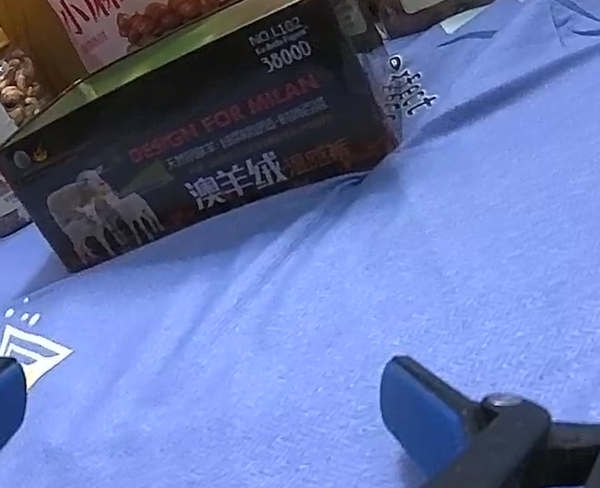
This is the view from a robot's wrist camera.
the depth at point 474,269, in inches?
~8.1 inches
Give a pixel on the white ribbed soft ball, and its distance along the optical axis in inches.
white ribbed soft ball not found
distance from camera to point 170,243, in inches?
~12.1 inches
